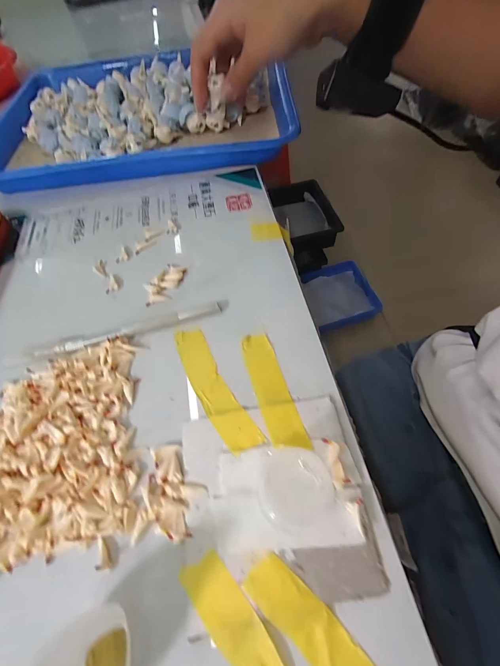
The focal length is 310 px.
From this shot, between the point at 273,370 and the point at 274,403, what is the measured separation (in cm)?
2.3

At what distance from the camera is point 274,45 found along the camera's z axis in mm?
256

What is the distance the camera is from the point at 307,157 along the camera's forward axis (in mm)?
1207

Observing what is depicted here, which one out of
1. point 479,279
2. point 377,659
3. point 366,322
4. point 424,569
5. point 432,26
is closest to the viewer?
point 377,659

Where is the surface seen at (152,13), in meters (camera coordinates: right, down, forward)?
(-0.228, -0.746, 0.733)

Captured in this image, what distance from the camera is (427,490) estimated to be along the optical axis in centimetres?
30.2

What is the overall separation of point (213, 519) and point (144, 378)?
0.095 meters

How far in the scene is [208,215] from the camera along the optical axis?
0.938 ft

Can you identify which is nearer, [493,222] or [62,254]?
[62,254]

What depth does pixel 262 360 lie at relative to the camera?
20.6 centimetres

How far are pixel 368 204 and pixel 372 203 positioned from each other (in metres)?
0.019

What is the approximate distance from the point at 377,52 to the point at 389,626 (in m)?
0.383

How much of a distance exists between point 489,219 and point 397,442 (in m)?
1.370

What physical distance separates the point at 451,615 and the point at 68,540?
30.1 centimetres

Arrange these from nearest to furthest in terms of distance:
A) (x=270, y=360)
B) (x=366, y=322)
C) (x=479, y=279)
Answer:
1. (x=270, y=360)
2. (x=366, y=322)
3. (x=479, y=279)

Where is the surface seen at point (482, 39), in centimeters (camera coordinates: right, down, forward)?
(18.3, -23.0, 24.7)

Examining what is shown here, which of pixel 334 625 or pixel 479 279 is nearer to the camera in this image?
pixel 334 625

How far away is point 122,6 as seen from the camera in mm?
699

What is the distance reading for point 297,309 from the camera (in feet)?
0.738

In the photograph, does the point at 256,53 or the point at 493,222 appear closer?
the point at 256,53

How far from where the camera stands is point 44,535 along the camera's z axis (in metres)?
0.160

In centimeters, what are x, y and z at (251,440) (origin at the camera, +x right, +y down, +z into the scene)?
(0.1, 6.0, 17.6)

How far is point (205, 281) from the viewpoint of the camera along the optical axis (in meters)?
0.246
